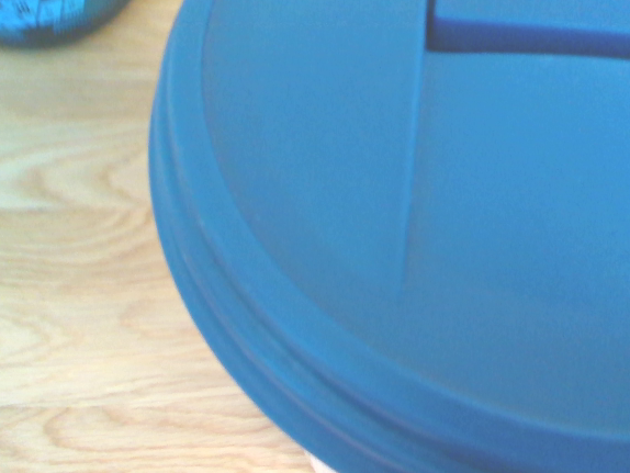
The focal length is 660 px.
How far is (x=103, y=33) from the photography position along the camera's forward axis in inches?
15.19

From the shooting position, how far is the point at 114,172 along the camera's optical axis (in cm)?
35.2

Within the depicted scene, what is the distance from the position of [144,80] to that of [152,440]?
0.633 ft

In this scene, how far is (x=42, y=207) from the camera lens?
346 mm

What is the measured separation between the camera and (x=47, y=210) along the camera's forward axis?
0.345 metres

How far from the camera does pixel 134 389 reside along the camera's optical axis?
30.9 cm

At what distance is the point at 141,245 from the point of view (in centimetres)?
33.6

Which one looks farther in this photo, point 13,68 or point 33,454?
point 13,68

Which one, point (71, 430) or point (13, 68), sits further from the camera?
point (13, 68)

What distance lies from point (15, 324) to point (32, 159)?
0.089m

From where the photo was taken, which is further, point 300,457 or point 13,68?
point 13,68

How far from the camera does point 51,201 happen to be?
13.67 inches

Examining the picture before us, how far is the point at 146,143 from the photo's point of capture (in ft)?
1.176

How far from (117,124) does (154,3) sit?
8.2 cm

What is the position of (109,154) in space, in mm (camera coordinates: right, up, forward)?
(-109, 44, 356)

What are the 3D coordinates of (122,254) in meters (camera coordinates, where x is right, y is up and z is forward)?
(-0.096, -0.009, 0.335)

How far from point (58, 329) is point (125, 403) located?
0.163ft

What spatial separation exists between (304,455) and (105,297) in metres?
0.122

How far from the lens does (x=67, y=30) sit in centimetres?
37.0

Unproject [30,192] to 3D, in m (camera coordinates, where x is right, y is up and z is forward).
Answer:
(-0.147, 0.023, 0.350)

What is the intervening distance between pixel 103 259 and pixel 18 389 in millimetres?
70
